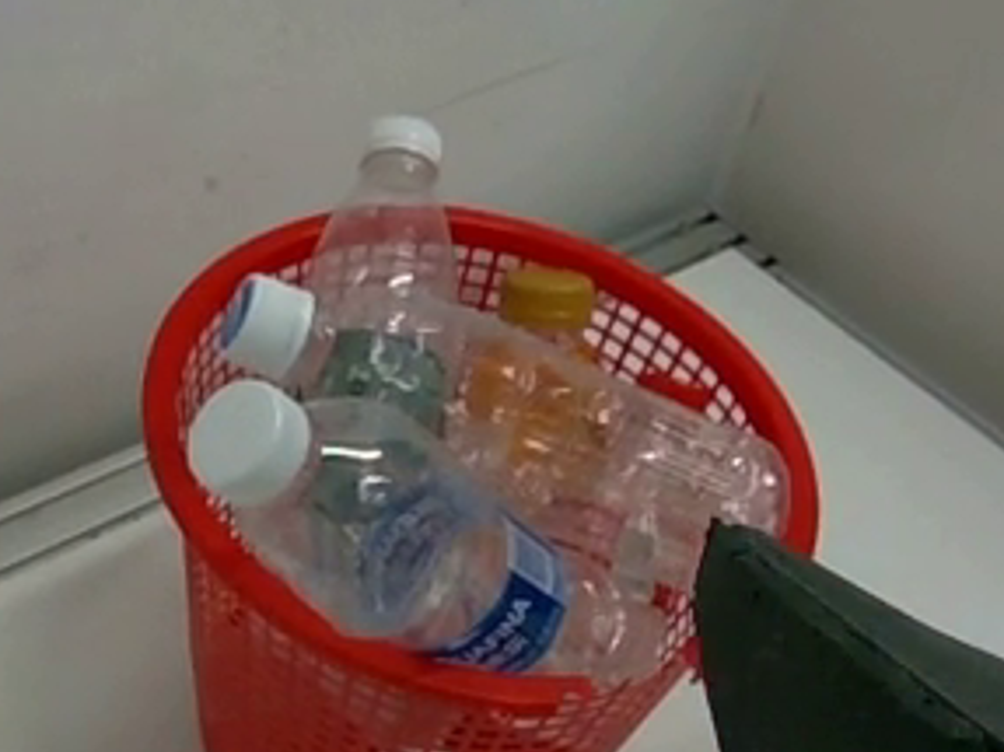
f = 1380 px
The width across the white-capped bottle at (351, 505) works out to 5.7 cm.
